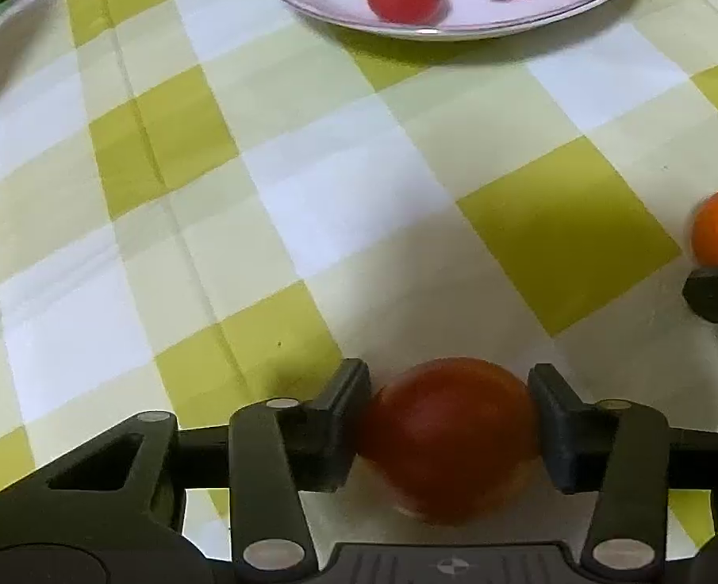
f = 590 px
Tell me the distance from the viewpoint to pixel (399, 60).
22.2 cm
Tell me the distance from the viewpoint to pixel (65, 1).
27.0 cm
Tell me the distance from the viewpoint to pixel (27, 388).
18.5 cm
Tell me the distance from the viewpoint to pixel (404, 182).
20.0 cm
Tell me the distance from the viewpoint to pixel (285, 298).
18.9 cm
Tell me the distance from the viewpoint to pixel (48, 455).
17.5 cm
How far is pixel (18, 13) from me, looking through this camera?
27.4 cm
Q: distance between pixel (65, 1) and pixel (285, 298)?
22.8 cm
